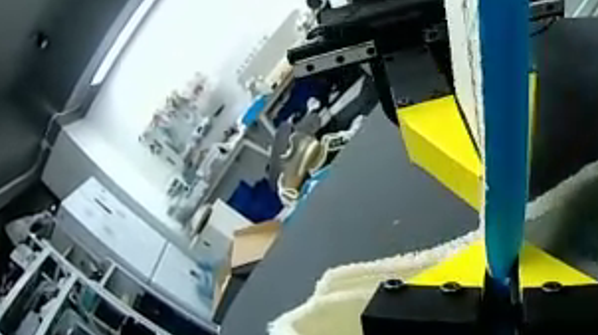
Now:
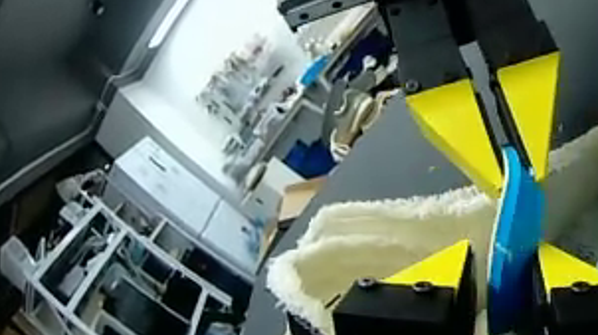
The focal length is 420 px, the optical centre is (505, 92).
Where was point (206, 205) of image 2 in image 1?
[154, 248]
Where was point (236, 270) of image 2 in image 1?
[188, 315]
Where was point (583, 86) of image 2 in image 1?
[550, 142]
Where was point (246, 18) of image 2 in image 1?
[189, 54]
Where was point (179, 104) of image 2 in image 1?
[122, 143]
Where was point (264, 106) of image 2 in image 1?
[206, 146]
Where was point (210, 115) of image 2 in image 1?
[153, 156]
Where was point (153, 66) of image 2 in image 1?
[95, 103]
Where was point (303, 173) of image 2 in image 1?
[251, 216]
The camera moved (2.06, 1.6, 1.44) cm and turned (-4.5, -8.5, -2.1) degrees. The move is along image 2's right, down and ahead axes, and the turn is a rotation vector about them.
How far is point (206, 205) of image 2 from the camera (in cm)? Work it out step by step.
Same point in image 1: (154, 248)
Lens distortion: too large to triangulate
Depth ≈ 329.7 cm
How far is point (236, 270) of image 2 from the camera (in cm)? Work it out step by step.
Same point in image 1: (188, 315)
Lens distortion: too large to triangulate
Depth ≈ 293.5 cm
